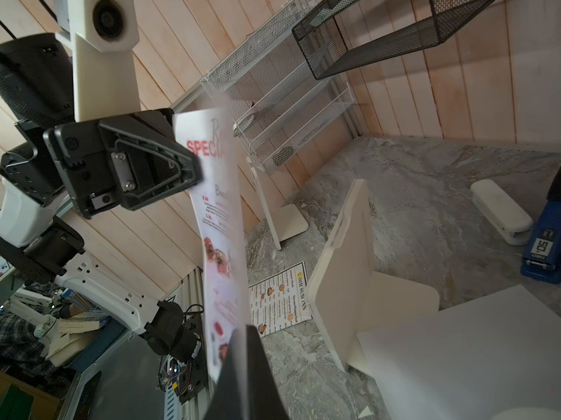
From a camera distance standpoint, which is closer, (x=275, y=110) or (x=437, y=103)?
(x=437, y=103)

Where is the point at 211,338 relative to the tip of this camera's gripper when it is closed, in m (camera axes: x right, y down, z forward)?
(-0.025, 0.017, 0.031)

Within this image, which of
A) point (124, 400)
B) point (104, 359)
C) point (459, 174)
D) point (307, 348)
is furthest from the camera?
point (104, 359)

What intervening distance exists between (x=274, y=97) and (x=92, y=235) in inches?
27.27

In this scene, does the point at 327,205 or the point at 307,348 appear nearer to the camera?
the point at 307,348

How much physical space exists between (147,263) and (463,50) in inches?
38.21

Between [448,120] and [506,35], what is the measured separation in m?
0.18

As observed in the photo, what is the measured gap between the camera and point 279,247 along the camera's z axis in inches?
25.70

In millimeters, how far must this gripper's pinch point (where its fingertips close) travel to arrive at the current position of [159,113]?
180

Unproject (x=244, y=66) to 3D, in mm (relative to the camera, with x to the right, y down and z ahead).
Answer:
(-99, -360, 618)

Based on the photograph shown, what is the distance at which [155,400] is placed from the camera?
1.691 ft

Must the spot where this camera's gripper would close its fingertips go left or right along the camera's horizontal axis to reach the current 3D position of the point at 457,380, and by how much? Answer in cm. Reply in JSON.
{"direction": "right", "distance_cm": 21.7}

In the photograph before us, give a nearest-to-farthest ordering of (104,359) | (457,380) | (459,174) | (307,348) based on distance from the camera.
1. (457,380)
2. (307,348)
3. (459,174)
4. (104,359)

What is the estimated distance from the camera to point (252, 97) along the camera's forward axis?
0.71 metres

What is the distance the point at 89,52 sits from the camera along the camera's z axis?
5.73 inches

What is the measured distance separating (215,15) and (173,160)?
0.69 m

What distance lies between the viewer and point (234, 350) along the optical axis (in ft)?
0.26

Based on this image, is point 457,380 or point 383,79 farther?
point 383,79

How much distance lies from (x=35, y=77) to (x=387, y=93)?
75.1 cm

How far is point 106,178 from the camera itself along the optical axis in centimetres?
16.2

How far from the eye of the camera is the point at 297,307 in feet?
1.63

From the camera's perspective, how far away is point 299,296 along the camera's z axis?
51.1 centimetres

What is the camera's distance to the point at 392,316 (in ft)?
1.30

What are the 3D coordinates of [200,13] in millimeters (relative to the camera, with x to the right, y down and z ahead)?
(-224, -508, 616)

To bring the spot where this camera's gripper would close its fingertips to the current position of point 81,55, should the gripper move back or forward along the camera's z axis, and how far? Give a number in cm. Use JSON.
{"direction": "forward", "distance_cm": 4.7}

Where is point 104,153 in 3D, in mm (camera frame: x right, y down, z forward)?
(-133, -40, 159)

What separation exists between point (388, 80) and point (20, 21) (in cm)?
95.0
